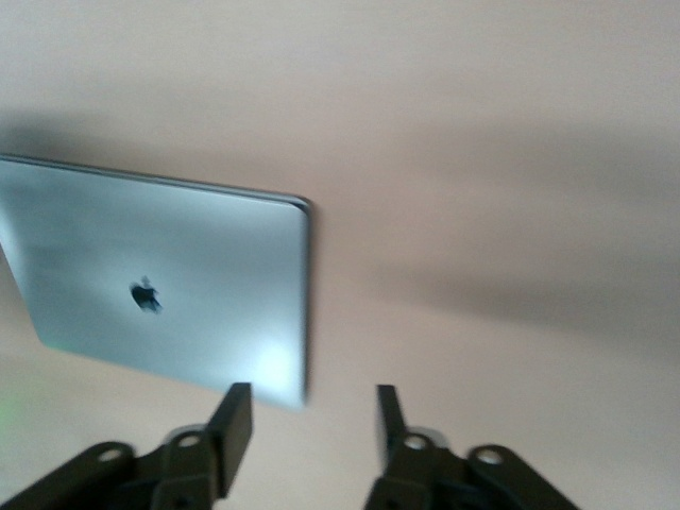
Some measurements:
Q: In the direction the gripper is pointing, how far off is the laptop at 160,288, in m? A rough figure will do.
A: 0.20 metres
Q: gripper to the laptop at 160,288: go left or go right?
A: Left
